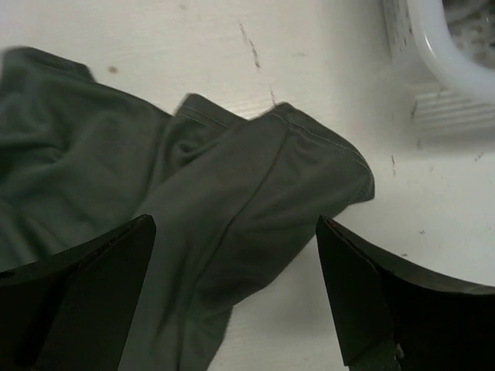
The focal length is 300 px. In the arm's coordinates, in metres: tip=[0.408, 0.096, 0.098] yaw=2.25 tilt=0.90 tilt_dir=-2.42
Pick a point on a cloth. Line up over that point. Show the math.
Cloth: at (234, 189)
Spot straight below the gripper: (244, 214)
Offset right in the picture ~ -0.006 m
Offset up in the picture ~ 0.018 m
Picture right, in the arm's axes = (cos(yaw), sin(yaw)) = (cos(2.25), sin(2.25)) = (-0.628, 0.778)
Picture up, in the arm's axes = (-sin(yaw), cos(yaw)) = (-0.778, -0.628)
Move = offset right * picture right + offset up * picture up = -0.006 * (-0.628, 0.778) + 0.018 * (-0.778, -0.628) = (-0.010, -0.016) m
Goal = tip + move = (0.408, 0.096) + (-0.010, -0.016) = (0.398, 0.080) m
Distance to move = sqrt((-0.010)**2 + (-0.016)**2) = 0.019 m
Already lined up (within 0.02 m)? 0.019 < 0.02, so yes
